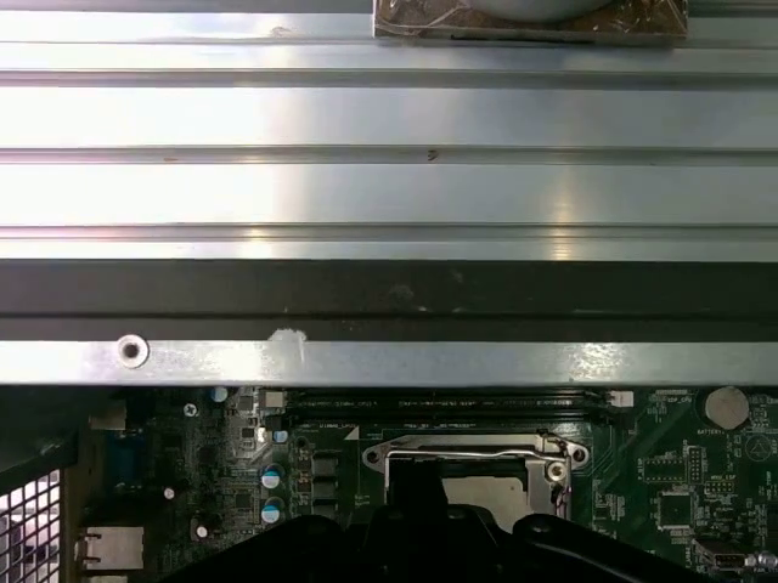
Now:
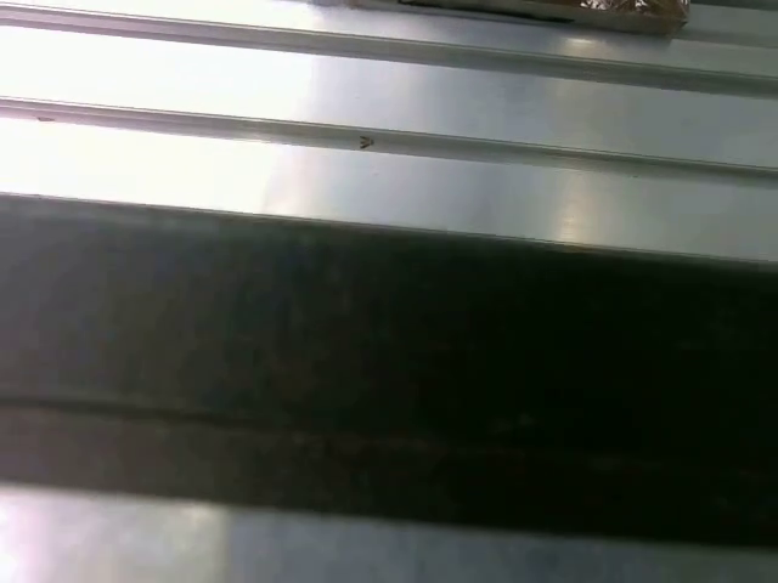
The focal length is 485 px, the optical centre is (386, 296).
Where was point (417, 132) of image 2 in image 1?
[475, 145]
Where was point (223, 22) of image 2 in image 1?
[308, 67]
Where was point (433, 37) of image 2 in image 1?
[482, 64]
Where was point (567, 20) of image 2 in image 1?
[589, 41]
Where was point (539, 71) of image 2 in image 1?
[568, 85]
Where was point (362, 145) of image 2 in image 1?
[430, 157]
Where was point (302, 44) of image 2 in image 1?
[374, 79]
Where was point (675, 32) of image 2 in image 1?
[677, 43]
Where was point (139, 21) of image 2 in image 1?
[239, 72]
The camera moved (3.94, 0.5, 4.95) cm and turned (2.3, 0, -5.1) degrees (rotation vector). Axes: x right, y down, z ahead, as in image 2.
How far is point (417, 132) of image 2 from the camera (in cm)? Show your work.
Same point in image 1: (475, 145)
Lens distortion: small
With the camera's turn undone = (475, 145) rotated by (-2.3, 0, 5.1) degrees = (486, 174)
Disparity in x = 486 − 417 = 69 px
Pixels from centre = 486 − 386 = 100 px
Depth = (focal length × move right − pixels from centre × move ahead) / disparity = (485 × 3.94 − 100 × 4.95) / 69 = (1910.9 − 495) / 69 = 1415.9 / 69 = 20.5 cm
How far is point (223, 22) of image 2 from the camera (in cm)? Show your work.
Same point in image 1: (308, 67)
Lens distortion: small
With the camera's turn undone = (308, 67) rotated by (-2.3, 0, 5.1) degrees = (329, 84)
Disparity in x = 329 − 223 = 106 px
Pixels from centre = 329 − 386 = -57 px
Depth = (focal length × move right − pixels from centre × move ahead) / disparity = (485 × 3.94 − (-57) × 4.95) / 106 = (1910.9 − (-282.15)) / 106 = 2193.05 / 106 = 20.7 cm
